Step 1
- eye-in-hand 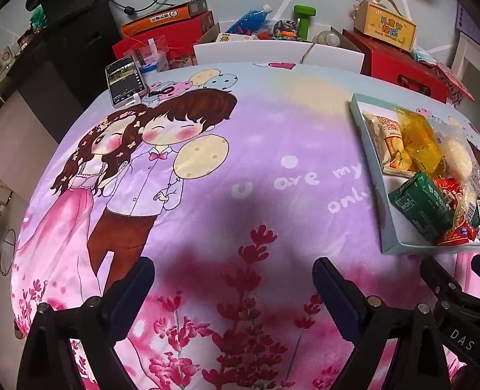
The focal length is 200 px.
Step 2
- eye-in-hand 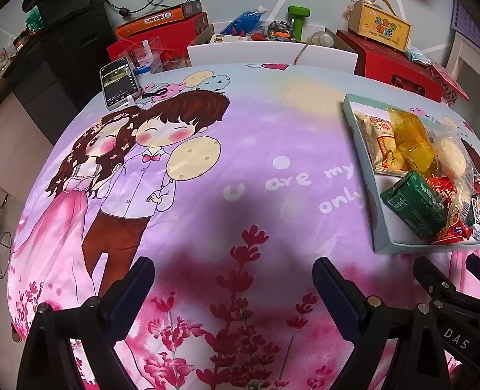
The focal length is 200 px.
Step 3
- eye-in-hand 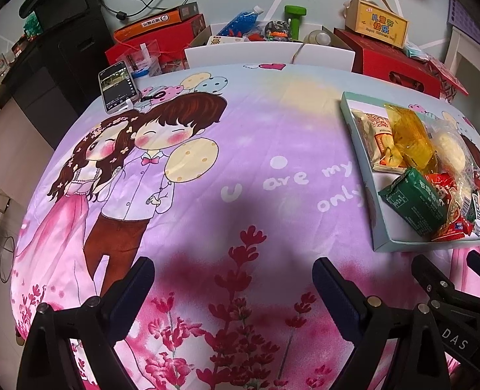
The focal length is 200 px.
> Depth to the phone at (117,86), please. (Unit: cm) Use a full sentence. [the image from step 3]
The distance between the lens and the phone at (117,86) is 33.2 cm.
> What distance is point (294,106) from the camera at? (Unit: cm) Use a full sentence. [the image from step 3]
Measured from the camera, point (294,106) is 27.1 cm away.
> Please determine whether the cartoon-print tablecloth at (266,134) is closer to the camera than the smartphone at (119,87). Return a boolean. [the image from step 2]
true
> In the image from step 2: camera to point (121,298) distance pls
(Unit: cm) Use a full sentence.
The depth at point (121,298) is 6.6 cm.
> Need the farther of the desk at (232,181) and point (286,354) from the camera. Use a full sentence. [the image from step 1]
Ranking the desk at (232,181) and point (286,354) by depth, the farther comes out as the desk at (232,181).
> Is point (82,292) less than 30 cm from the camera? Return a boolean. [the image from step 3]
true
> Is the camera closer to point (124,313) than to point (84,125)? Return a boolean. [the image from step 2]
true
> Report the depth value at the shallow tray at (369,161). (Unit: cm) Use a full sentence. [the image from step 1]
The shallow tray at (369,161) lies at roughly 19.9 cm from the camera.
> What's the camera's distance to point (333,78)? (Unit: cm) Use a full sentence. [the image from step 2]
Point (333,78) has a depth from the camera of 32.7 cm.
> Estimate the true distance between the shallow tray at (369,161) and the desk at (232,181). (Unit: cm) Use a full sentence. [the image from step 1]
The desk at (232,181) lies at a distance from the shallow tray at (369,161) of about 16.0 cm.
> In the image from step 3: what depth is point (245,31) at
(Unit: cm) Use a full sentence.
The z-distance from the camera to point (245,31) is 49.6 cm.
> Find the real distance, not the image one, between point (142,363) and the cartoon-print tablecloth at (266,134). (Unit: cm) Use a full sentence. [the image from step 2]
The distance from point (142,363) to the cartoon-print tablecloth at (266,134) is 28.3 cm.
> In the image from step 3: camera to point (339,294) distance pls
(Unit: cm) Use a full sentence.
Point (339,294) sits 7.3 cm from the camera.
